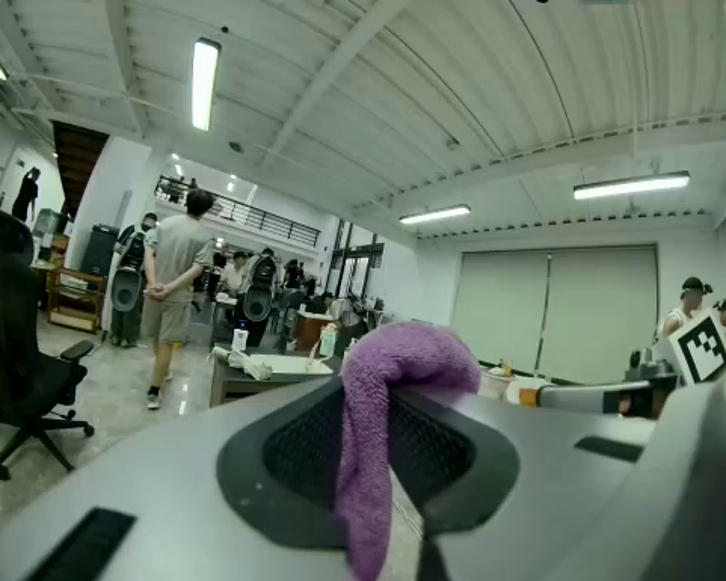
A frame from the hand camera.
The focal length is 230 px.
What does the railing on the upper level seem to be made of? Dark metal
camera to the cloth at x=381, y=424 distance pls 9 cm.
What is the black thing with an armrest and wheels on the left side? An office chair
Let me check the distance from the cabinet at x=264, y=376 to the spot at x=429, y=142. 246 cm.
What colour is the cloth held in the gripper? The cloth is purple.
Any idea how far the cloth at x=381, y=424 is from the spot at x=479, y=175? 287 cm.
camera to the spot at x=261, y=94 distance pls 160 cm.
